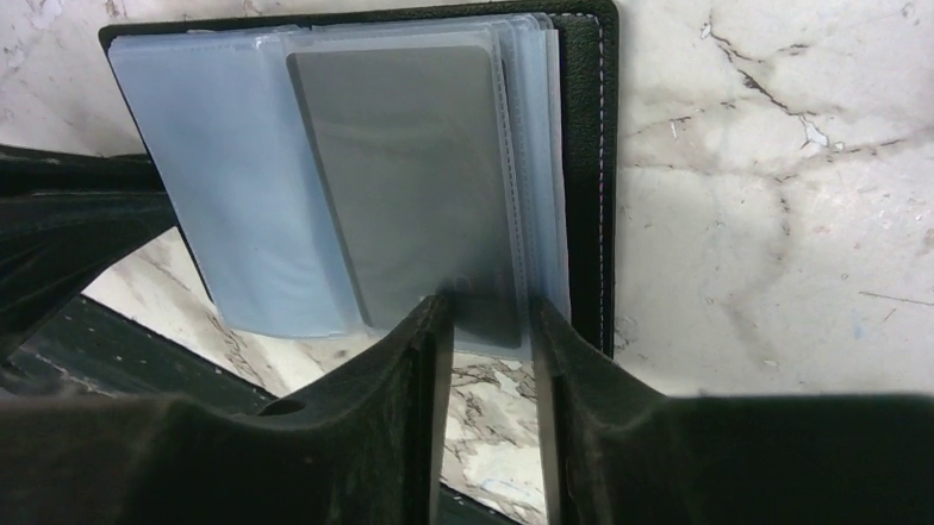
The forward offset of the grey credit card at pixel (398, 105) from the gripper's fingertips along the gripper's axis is 2.6 centimetres.
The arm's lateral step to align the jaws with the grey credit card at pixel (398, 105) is 2.2 centimetres to the left.
